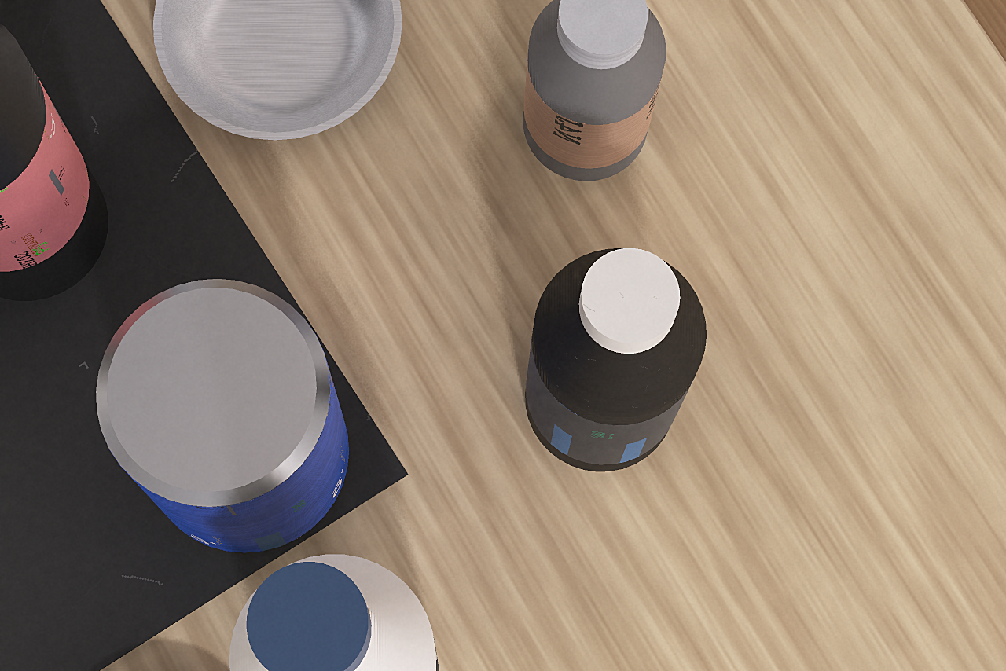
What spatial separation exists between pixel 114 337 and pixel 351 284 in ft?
0.45

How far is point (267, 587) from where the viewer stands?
491 mm

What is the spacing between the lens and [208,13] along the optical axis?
2.532 ft

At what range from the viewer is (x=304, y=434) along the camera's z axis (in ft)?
2.04

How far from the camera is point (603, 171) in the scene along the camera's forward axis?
0.75 meters

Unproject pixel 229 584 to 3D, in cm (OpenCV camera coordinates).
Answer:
(-9.9, 9.0, 72.1)

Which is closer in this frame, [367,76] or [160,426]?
[160,426]

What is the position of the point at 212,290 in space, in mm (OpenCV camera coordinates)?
(-93, -14, 634)

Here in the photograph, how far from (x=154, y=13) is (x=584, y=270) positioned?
22.5cm

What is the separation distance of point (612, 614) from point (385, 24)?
0.785 ft

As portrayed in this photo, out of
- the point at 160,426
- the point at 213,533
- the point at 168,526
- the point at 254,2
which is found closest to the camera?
the point at 160,426

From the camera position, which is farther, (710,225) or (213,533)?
(710,225)

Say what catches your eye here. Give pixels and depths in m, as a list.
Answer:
- can [225,414]: 0.624 m

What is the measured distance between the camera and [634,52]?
2.213 feet

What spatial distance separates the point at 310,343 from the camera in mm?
631

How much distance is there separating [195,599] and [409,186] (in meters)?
0.17

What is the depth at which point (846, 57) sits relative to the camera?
777mm

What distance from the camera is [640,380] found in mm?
626
